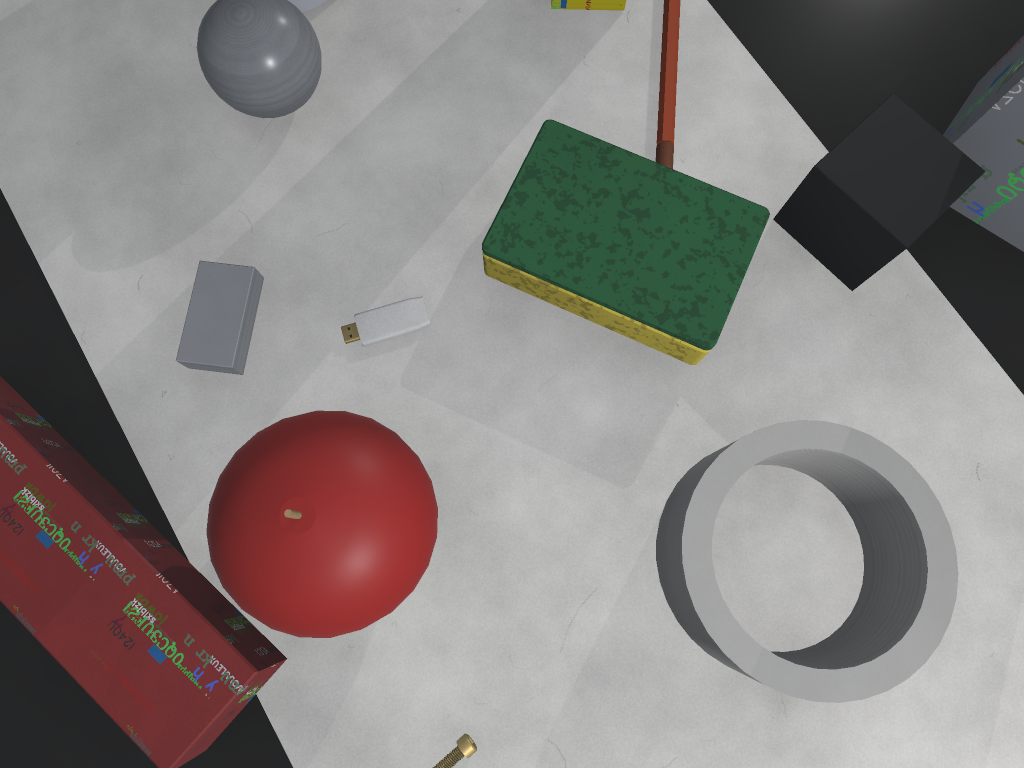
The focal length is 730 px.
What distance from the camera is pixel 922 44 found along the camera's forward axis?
364 mm

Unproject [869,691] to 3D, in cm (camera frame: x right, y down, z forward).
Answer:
(12.1, 10.4, 24.8)

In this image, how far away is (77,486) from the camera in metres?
0.280

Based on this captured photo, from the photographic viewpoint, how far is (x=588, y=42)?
362mm

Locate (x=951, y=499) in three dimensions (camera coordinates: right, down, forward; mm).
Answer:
(186, 49, 311)

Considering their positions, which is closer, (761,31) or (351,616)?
(351,616)

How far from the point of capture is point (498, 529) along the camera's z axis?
1.010 ft

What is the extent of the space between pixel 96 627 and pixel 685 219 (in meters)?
0.276

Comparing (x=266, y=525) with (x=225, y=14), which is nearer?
(x=266, y=525)

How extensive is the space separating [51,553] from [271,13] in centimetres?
23.2

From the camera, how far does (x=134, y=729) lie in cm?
25.7

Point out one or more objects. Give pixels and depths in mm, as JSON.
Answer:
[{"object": "ball", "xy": [259, 56], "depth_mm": 307}, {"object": "sponge", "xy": [623, 241], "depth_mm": 305}]

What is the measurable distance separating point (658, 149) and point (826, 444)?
158mm

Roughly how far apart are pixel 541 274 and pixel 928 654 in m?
0.197

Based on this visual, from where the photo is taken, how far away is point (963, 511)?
0.310 m

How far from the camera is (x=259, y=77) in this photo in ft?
1.021

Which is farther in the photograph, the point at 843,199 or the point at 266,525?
the point at 843,199

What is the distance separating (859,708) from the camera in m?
0.292
